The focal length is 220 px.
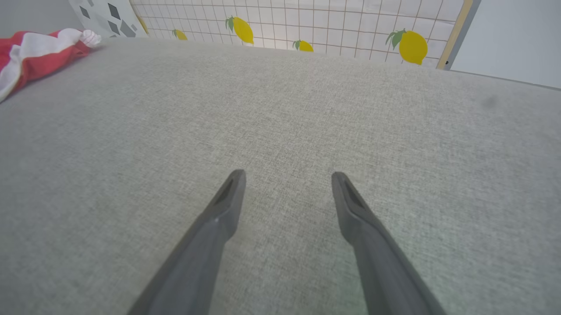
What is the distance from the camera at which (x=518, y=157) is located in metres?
0.13

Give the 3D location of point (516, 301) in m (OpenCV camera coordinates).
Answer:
(0.092, 0.057, 0.078)

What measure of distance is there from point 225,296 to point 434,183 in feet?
0.39

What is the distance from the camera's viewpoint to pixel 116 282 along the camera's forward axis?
9.5 centimetres

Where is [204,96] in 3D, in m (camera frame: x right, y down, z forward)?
(-0.069, -0.054, 0.196)

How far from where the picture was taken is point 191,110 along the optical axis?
0.18 m

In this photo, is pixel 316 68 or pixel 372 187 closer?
pixel 372 187

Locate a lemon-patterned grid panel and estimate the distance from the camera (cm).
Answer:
(328,26), 67.5 cm

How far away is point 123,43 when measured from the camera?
346 millimetres

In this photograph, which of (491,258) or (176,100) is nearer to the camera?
(491,258)

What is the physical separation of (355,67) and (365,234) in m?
0.20

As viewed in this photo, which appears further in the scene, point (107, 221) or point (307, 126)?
point (307, 126)

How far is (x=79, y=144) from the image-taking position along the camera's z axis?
16.3 cm

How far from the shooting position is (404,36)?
60.8 centimetres

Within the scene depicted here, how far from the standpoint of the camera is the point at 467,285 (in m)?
0.08

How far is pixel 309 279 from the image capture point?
0.09 metres

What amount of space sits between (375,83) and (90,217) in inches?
9.29

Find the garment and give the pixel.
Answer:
(30, 57)

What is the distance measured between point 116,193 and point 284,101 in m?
0.13
